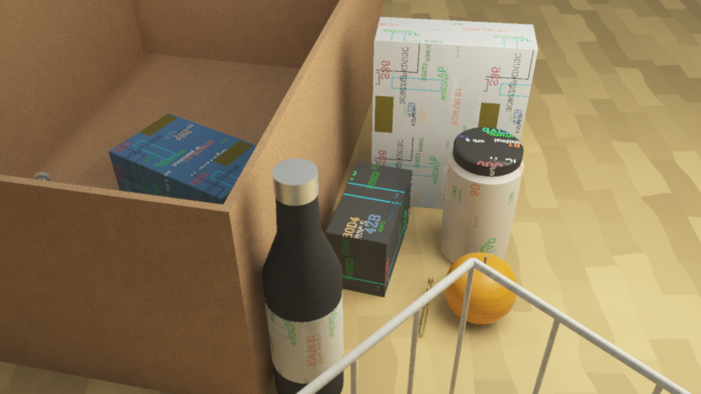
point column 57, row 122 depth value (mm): 865
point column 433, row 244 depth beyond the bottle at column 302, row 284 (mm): 251
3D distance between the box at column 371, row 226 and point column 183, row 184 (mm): 214
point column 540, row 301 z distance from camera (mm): 351
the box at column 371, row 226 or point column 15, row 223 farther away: box at column 371, row 226
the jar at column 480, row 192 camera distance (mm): 609
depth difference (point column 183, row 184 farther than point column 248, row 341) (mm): 198
